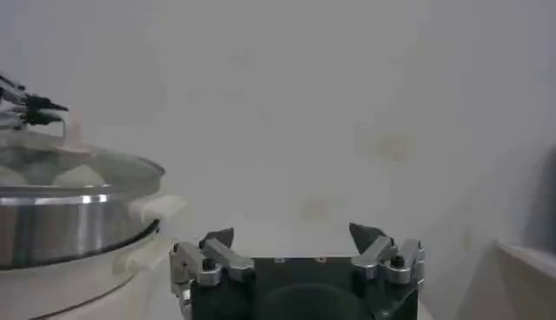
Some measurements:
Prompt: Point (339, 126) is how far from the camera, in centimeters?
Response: Around 65.7 cm.

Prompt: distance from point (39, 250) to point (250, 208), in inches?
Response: ~17.5 in

